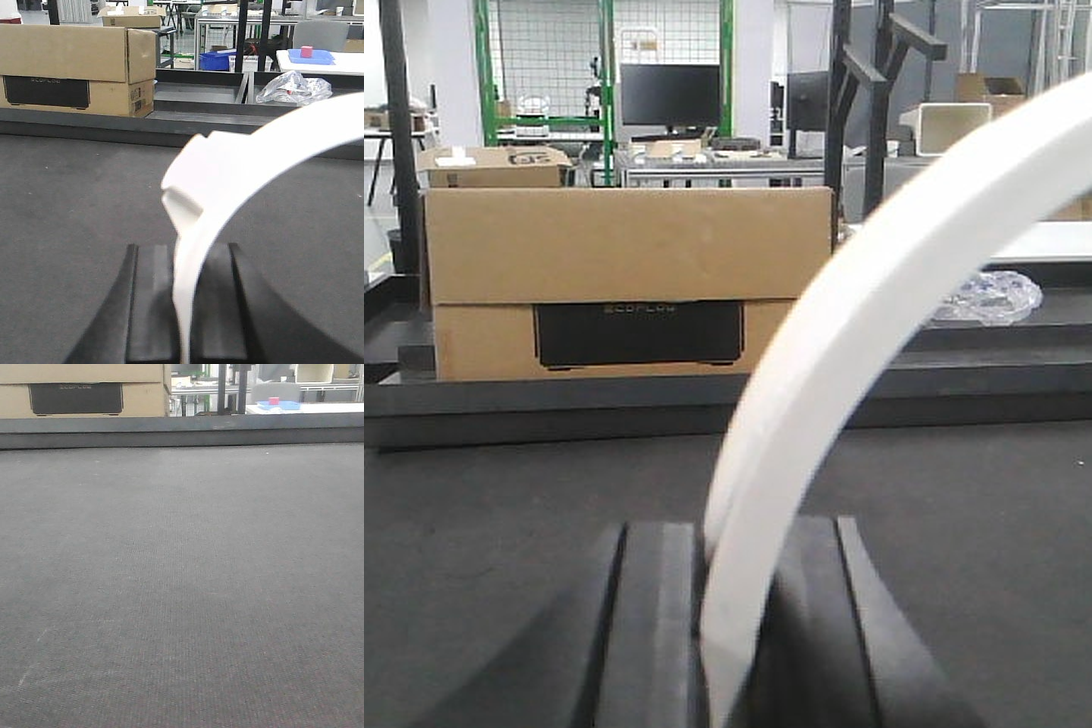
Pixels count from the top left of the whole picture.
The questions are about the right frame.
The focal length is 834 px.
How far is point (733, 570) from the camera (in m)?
0.084
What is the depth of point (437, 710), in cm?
7.1
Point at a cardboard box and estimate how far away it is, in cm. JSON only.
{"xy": [631, 283], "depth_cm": 97.6}
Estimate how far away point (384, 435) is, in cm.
95.2
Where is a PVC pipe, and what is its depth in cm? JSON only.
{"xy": [918, 238], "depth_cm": 7.9}
